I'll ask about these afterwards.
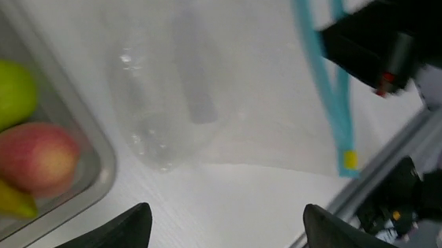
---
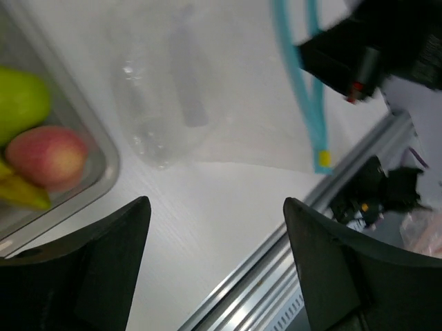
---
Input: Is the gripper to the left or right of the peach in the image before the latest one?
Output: Right.
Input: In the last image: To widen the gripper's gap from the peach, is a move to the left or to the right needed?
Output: Right.
